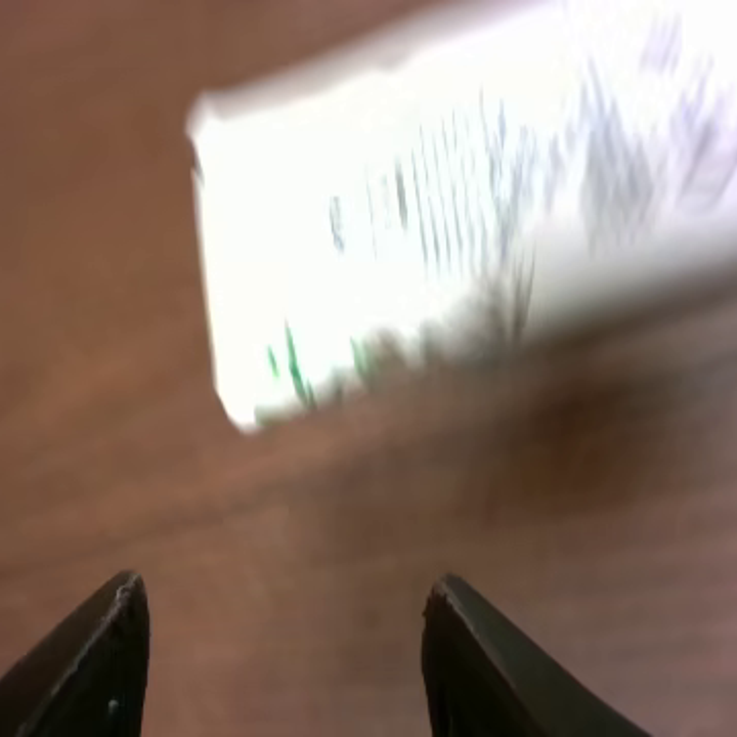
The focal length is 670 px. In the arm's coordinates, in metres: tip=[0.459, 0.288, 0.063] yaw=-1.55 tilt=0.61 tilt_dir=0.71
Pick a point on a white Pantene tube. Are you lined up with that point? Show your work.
White Pantene tube: pixel (527, 162)
Spot straight below the gripper: (400, 520)
Gap right in the image ≈ 0.029 m
Gap up in the image ≈ 0.082 m
Image right, in the arm's axes = (cos(yaw), sin(yaw)) = (cos(-1.55), sin(-1.55)) = (0.021, -1.000)
Image up, in the arm's axes = (-sin(yaw), cos(yaw)) = (1.000, 0.021)
Move = gap right · image right + gap up · image up = 0.029 · (0.021, -1.000) + 0.082 · (1.000, 0.021) = (0.083, -0.027) m
Goal = tip + move = (0.459, 0.288) + (0.083, -0.027) = (0.542, 0.261) m
Distance to move = √(0.083² + (-0.027)²) = 0.087 m
Lined up (within 0.02 m)? 0.087 ≥ 0.02, so no
